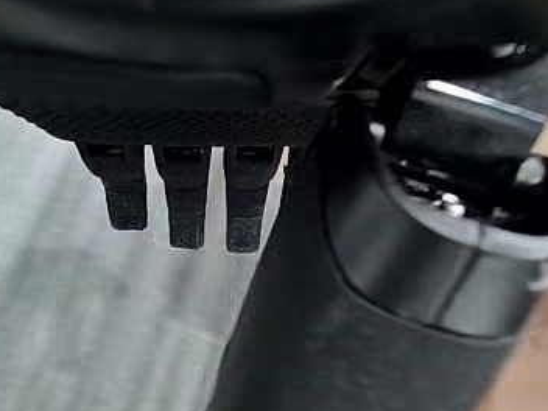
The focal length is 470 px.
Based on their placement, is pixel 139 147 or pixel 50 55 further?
pixel 139 147

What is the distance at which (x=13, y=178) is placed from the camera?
1.962 feet

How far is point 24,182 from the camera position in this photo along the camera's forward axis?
60.2 cm

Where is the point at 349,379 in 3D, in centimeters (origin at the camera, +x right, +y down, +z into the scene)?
(1.1, 2.5, 6.7)

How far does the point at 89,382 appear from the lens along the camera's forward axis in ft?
1.90

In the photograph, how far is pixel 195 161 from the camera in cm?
12.7

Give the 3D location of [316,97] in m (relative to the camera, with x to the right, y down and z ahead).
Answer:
(0.005, -0.014, 0.062)

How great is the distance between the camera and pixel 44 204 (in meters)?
0.61

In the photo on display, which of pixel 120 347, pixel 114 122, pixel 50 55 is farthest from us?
pixel 120 347

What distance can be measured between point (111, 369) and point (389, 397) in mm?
606

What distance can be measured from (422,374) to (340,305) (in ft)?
0.05

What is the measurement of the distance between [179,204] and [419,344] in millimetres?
104

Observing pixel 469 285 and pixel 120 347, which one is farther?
pixel 120 347

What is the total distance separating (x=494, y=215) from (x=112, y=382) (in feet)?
2.05

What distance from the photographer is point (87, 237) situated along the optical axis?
0.63 meters

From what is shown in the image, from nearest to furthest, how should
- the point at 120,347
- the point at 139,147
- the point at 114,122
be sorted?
the point at 114,122 → the point at 139,147 → the point at 120,347

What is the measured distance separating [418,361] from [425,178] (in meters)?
0.02

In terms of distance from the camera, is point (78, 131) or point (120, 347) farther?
point (120, 347)

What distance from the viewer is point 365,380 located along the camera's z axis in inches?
2.63

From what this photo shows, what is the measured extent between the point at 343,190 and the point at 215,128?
3.3cm

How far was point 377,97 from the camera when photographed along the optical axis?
0.06 metres

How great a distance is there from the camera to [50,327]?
1.875 feet

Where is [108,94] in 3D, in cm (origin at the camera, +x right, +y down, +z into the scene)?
(-2.1, -1.4, 5.9)
